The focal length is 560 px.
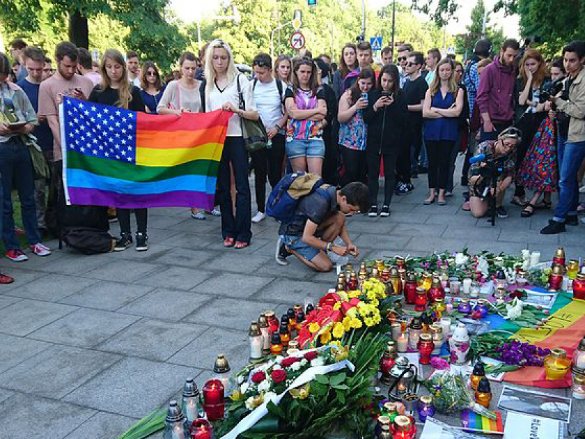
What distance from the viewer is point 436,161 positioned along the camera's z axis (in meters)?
8.28

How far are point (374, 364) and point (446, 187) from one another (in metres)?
5.74

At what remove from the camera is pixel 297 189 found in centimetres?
555

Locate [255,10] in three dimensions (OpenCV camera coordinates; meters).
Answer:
(-3.43, -19.64, 52.63)

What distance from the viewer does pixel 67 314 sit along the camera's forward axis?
188 inches

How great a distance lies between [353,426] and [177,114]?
15.0 ft

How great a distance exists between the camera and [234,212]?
7373mm

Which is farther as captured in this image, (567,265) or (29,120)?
(29,120)

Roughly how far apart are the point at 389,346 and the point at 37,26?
52.1 ft

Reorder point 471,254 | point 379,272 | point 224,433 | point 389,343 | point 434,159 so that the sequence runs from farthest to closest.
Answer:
point 434,159
point 471,254
point 379,272
point 389,343
point 224,433

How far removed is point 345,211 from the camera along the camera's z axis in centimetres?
516

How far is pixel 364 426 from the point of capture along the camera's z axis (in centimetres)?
291

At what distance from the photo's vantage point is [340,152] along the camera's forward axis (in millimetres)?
8036

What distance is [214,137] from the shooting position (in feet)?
21.2

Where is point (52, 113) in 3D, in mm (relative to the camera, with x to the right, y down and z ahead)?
(-2783, -1225, 6527)

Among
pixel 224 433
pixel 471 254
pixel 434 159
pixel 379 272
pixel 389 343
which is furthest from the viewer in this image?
pixel 434 159

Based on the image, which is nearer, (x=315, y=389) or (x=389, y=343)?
(x=315, y=389)

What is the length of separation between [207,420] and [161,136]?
4215mm

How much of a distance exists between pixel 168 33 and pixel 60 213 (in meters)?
13.8

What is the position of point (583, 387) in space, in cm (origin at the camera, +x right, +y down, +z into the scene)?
(171, 99, 326)

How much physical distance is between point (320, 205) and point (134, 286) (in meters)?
1.96

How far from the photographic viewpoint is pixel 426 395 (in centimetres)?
325

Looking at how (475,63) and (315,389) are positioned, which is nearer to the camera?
(315,389)
